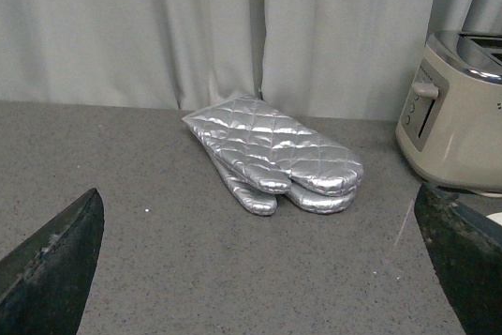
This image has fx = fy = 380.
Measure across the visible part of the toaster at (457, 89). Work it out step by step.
True size ≈ 23.0 cm
Opposite edges: (457, 32), (457, 187)
Size in the image = 187 - 32 = 155 px
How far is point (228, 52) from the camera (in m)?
0.627
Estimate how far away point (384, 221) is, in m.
0.483
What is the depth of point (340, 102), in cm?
68.4
